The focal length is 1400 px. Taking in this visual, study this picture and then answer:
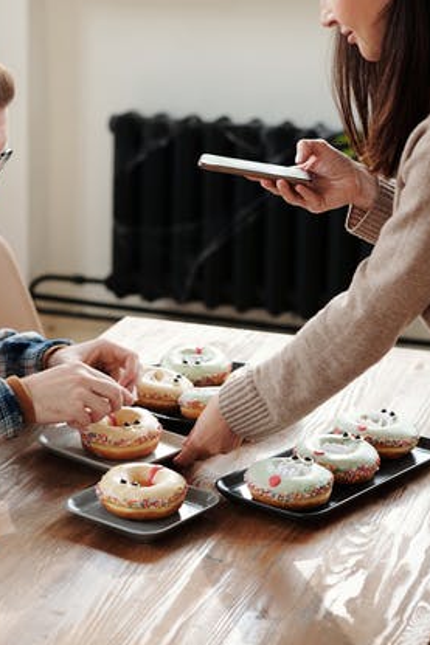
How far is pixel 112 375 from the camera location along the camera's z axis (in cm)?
190

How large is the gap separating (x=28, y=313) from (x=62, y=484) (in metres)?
0.66

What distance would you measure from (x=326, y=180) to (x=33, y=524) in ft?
2.25

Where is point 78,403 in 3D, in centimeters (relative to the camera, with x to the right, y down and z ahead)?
(-16, 10, 166)

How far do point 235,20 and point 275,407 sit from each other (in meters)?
2.62

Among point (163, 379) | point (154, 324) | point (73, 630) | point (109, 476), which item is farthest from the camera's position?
point (154, 324)

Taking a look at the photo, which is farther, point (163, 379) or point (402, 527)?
point (163, 379)

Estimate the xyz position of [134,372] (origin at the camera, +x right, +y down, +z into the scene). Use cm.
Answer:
(-11, 7, 188)

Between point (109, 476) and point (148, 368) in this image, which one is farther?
point (148, 368)

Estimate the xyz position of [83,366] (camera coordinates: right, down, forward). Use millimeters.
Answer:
(-160, 54, 1695)

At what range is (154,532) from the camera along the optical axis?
4.86 feet

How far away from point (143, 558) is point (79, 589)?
10 cm

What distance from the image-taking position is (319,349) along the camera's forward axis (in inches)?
62.2

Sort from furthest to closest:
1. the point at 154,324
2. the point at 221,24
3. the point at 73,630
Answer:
the point at 221,24, the point at 154,324, the point at 73,630

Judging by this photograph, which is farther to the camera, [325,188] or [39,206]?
[39,206]

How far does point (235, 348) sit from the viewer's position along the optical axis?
2.15 metres

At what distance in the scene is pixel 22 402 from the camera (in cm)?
164

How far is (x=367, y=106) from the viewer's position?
1.82 metres

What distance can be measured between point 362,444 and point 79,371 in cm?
35

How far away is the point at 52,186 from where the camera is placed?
4354 millimetres

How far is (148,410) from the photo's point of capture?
1.85 meters

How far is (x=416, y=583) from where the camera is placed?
1.44 m

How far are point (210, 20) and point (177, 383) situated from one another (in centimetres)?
240
